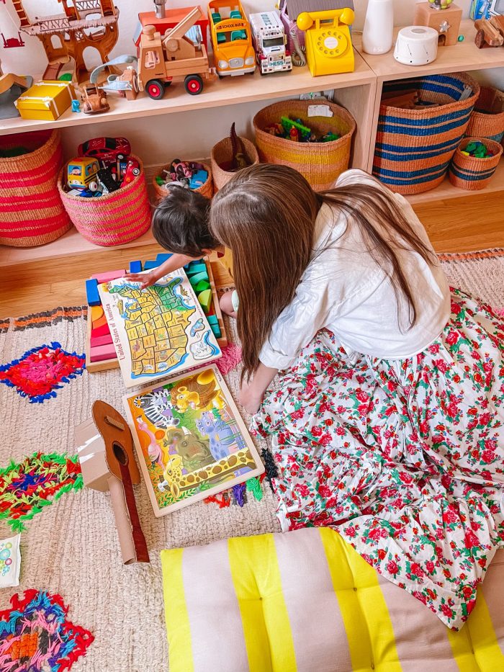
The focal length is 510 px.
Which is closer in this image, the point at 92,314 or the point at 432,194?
the point at 92,314

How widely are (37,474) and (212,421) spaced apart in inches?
17.3

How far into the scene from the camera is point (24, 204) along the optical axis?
163cm

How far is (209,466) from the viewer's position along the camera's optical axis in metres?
1.21

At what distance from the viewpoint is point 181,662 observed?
883mm

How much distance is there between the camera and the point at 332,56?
146 cm

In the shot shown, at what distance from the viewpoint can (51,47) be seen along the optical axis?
153cm

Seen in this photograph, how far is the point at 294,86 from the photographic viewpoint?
4.81ft

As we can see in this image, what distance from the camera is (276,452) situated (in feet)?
3.94

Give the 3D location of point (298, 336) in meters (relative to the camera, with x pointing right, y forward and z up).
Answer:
(0.09, 0.96, 0.00)

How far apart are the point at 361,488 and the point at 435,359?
322 millimetres

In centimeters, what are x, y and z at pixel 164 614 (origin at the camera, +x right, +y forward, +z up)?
(-17, 102, -56)

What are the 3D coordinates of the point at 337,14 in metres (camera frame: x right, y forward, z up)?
(0.24, 1.46, 0.92)

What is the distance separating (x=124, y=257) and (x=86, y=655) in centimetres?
117

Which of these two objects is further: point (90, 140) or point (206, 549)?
point (90, 140)

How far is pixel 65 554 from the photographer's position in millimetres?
1117

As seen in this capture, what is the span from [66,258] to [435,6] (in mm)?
1418

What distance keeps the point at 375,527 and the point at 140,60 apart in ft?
4.38

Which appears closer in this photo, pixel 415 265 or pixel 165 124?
pixel 415 265

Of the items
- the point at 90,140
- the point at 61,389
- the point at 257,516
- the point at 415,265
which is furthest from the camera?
the point at 90,140

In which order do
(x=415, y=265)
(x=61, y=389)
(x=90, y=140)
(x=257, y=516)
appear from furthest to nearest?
(x=90, y=140)
(x=61, y=389)
(x=257, y=516)
(x=415, y=265)

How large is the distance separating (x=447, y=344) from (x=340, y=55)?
95 cm

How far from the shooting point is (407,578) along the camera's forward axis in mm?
923
